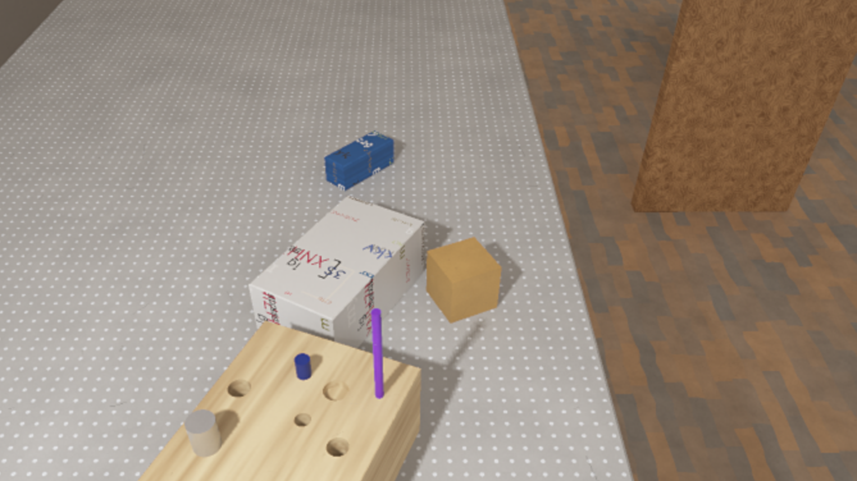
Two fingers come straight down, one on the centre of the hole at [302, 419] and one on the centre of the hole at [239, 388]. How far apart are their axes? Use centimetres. approximately 4.0 cm
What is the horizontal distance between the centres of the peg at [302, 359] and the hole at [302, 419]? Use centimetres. approximately 3.0 cm
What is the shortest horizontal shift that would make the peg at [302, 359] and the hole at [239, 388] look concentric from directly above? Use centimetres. approximately 3.4 cm
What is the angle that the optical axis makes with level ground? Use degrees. approximately 38°
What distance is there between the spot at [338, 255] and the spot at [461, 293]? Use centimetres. approximately 8.3 cm
